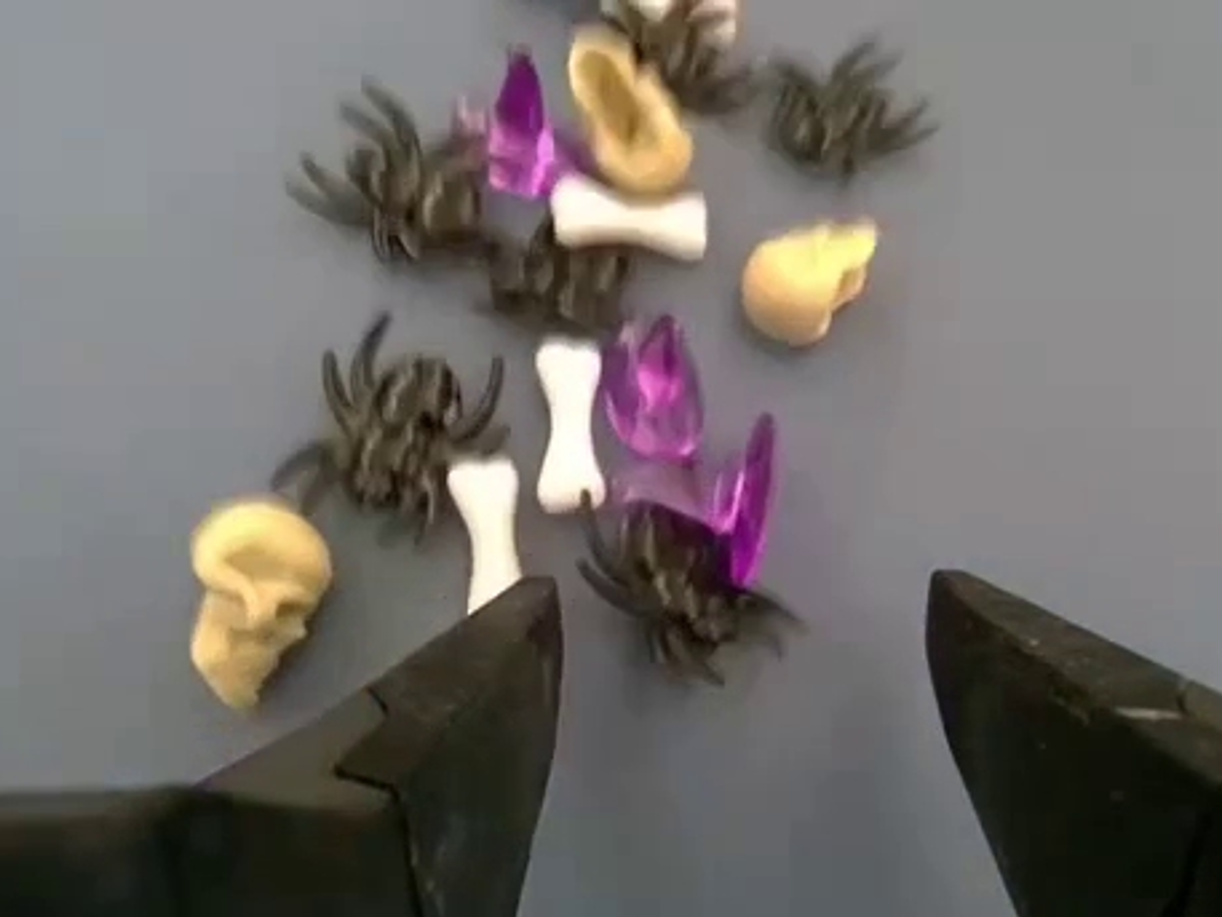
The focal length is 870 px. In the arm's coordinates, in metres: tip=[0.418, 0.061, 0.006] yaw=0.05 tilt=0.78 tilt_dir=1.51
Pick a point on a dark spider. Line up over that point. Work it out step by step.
Dark spider: at (675, 576)
Going straight down, the gripper lands at: (729, 649)
Offset right in the picture ≈ -0.008 m
Offset up in the picture ≈ 0.009 m
Picture right, in the arm's axes = (cos(yaw), sin(yaw)) = (cos(0.05), sin(0.05)) = (0.999, 0.050)
Picture up, in the arm's axes = (-sin(yaw), cos(yaw)) = (-0.050, 0.999)
Move = offset right × picture right + offset up × picture up = -0.008 × (0.999, 0.050) + 0.009 × (-0.050, 0.999) = (-0.008, 0.009) m
Goal = tip + move = (0.418, 0.061) + (-0.008, 0.009) = (0.410, 0.070) m
Distance to move = √((-0.008)² + 0.009²) = 0.012 m
Lined up before the move (within 0.02 m)? 0.012 < 0.02, so yes
